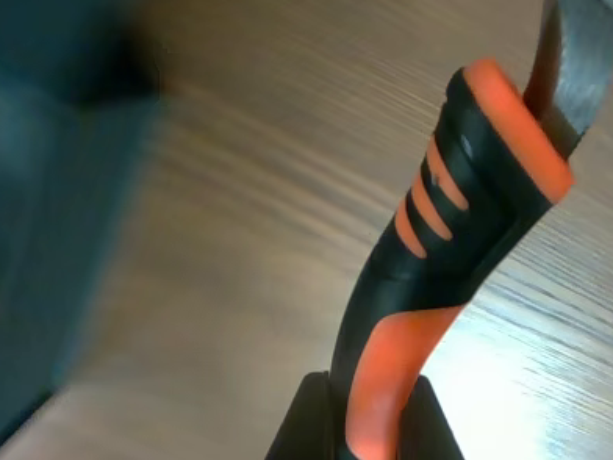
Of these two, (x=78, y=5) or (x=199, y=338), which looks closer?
(x=78, y=5)

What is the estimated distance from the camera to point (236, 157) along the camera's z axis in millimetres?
231

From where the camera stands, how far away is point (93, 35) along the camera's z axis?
222mm

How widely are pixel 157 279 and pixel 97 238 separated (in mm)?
34

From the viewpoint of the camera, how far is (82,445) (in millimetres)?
310

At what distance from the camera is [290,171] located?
9.00 inches

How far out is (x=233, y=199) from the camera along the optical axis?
23.8 centimetres

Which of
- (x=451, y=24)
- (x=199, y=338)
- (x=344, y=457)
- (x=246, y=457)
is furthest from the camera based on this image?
(x=246, y=457)

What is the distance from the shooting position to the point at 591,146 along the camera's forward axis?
200 mm

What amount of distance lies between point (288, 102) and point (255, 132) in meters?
0.020

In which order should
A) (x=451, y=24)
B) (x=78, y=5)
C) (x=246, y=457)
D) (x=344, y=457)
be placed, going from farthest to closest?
(x=246, y=457)
(x=78, y=5)
(x=451, y=24)
(x=344, y=457)

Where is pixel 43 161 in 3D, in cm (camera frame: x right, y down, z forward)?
(-11.9, -3.1, 24.4)

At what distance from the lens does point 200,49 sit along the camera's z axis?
0.217 metres

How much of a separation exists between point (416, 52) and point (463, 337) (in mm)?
135

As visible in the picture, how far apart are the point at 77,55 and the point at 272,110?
0.086 metres

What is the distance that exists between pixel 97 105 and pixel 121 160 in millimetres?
25

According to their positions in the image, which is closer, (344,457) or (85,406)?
(344,457)

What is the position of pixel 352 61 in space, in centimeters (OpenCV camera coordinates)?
(1.9, -7.0, 20.7)

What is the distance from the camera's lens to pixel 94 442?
0.308 meters

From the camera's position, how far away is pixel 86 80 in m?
0.228

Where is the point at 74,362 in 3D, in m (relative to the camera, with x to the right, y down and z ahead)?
(-0.123, 0.071, 0.289)

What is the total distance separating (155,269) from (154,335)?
38 millimetres

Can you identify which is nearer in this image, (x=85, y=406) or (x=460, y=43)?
(x=460, y=43)
